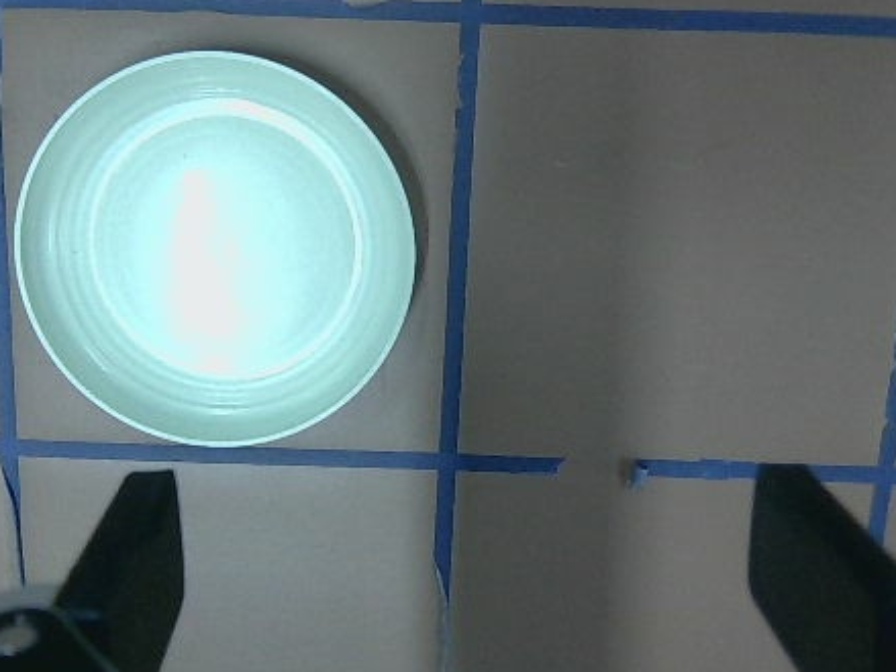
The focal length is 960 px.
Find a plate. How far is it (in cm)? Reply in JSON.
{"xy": [213, 242], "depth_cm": 48.7}
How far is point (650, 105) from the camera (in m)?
0.479
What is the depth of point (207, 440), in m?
0.494
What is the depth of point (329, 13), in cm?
47.1
